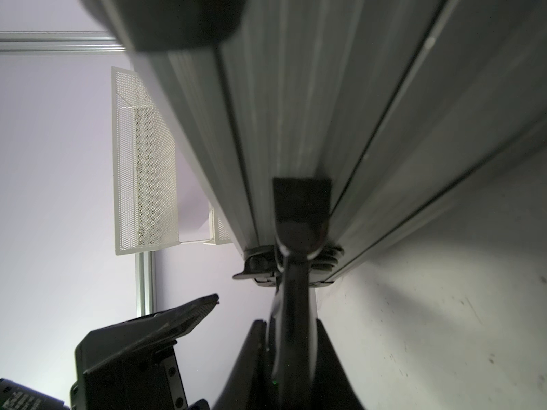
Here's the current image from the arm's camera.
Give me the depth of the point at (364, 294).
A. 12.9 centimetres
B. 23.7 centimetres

B

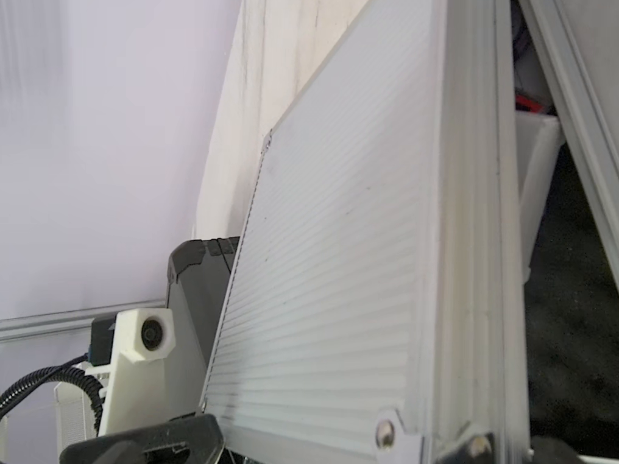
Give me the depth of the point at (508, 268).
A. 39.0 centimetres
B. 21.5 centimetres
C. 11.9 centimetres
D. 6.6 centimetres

C

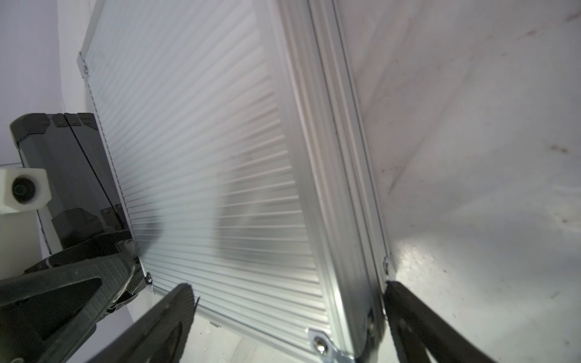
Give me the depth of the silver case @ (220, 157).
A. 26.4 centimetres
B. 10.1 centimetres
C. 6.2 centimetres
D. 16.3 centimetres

B

